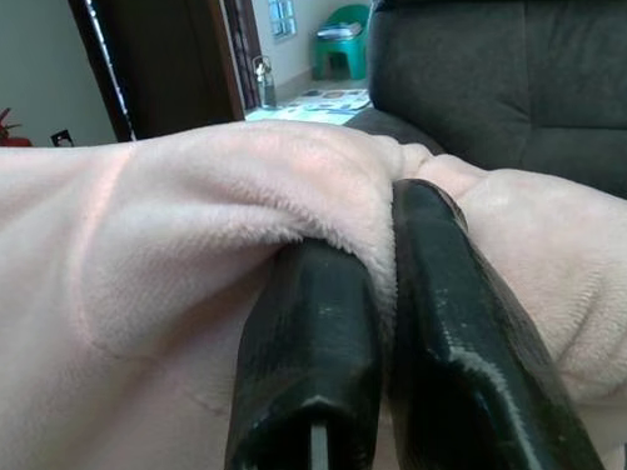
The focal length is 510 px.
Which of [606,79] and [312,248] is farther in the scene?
[606,79]

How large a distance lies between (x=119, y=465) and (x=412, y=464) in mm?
58

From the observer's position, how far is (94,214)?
0.091 metres

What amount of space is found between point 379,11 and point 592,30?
1.172ft

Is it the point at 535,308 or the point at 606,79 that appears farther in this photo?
the point at 606,79

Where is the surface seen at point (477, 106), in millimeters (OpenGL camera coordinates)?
(269, 213, -849)

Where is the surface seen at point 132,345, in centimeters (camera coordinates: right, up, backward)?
(-2.9, -1.8, -8.1)

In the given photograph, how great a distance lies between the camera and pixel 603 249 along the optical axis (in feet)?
0.278

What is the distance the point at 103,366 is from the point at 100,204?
0.029 meters

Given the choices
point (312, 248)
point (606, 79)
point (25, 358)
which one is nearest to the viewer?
point (312, 248)

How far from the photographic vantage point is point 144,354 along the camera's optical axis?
0.271 feet

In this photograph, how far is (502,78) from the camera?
83.1 cm

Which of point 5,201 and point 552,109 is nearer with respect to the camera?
point 5,201

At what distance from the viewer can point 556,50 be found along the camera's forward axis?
80.2 centimetres

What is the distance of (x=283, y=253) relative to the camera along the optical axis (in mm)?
69

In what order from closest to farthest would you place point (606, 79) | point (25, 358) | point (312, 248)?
point (312, 248), point (25, 358), point (606, 79)

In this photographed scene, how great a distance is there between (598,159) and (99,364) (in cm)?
87.0

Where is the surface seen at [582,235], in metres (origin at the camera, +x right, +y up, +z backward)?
(0.045, 0.000, -0.088)

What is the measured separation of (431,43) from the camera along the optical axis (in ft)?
2.864

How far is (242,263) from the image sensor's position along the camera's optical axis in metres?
0.072

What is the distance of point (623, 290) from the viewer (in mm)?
80

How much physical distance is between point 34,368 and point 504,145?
858 mm

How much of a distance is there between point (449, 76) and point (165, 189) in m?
0.857
